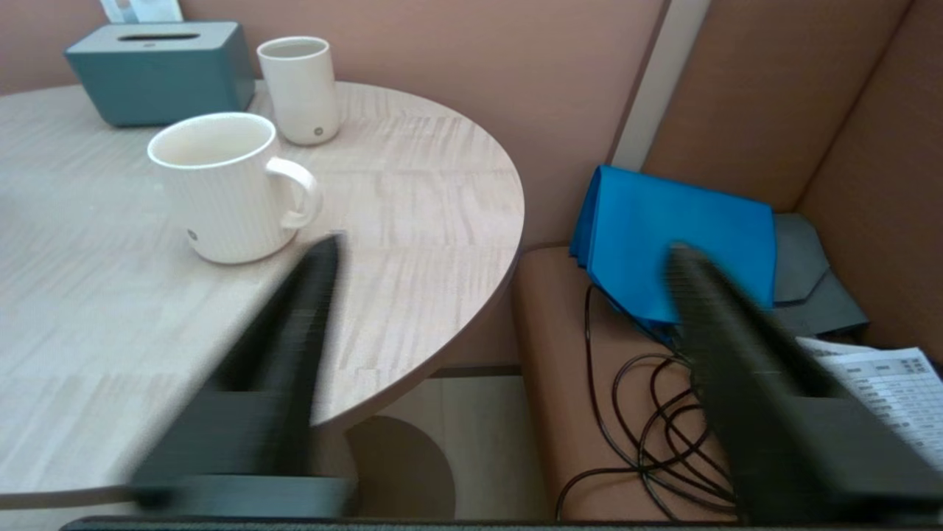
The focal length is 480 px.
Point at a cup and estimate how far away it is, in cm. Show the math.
Position in the image: (229, 192)
Edge pixels: (192, 117), (278, 251)
Span in the image = sqrt((278 - 192)^2 + (251 - 117)^2) = 159 px
Actual span: about 12.8 cm
Distance = focal length * actual span / span in the image = 480 * 12.8 / 159 = 38.6 cm
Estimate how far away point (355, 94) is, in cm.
66.7
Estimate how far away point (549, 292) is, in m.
0.793
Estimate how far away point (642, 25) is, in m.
0.694
